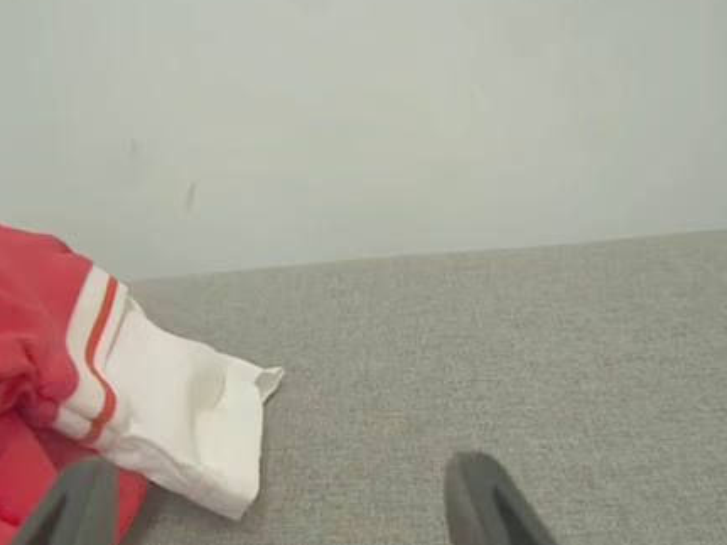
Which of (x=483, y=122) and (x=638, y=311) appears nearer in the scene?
(x=638, y=311)

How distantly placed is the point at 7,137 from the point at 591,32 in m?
0.39

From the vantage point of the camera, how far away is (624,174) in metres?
0.59

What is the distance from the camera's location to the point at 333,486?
0.817 feet

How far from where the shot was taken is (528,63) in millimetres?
573

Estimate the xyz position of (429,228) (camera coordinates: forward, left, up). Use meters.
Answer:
(0.607, -0.048, 0.029)

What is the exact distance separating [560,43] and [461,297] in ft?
0.83

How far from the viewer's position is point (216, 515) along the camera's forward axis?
24.0 centimetres

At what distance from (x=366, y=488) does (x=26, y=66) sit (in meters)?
0.44

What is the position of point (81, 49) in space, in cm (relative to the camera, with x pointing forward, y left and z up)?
(57.1, 18.3, 14.3)

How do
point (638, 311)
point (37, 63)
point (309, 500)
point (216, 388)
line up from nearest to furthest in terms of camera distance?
point (309, 500), point (216, 388), point (638, 311), point (37, 63)

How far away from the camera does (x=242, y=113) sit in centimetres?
58.4

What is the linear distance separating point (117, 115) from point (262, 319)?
275 millimetres

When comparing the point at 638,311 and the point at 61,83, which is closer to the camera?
the point at 638,311

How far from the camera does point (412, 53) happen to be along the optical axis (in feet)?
1.87

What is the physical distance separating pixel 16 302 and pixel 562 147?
44.5cm

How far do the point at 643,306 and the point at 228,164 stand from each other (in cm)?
32.7

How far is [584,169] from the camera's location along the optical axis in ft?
1.95

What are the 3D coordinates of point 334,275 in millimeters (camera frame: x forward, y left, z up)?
(421, 13, -2)

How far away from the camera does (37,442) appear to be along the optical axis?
208 mm

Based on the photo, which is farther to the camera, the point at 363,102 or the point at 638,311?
the point at 363,102

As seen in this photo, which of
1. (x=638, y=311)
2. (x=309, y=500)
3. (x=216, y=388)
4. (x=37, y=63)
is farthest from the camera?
(x=37, y=63)

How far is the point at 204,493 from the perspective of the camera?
0.23 m
